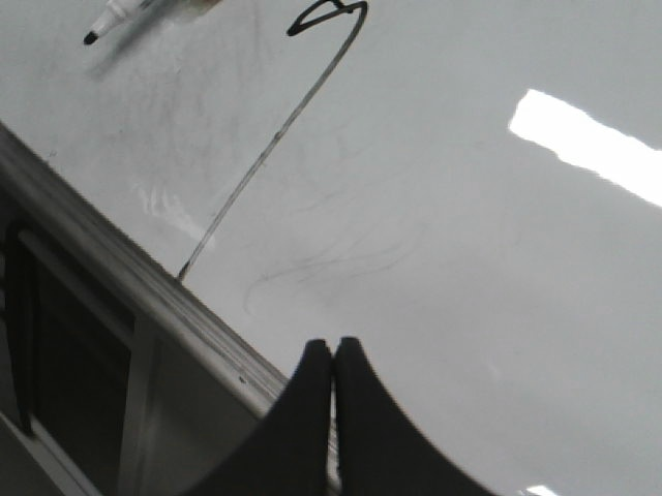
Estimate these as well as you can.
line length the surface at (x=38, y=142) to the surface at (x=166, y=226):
98 mm
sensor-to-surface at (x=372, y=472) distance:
64 mm
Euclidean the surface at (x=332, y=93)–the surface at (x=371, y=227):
72 mm
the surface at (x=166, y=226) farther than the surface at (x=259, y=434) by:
174 mm
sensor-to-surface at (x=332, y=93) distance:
247 mm
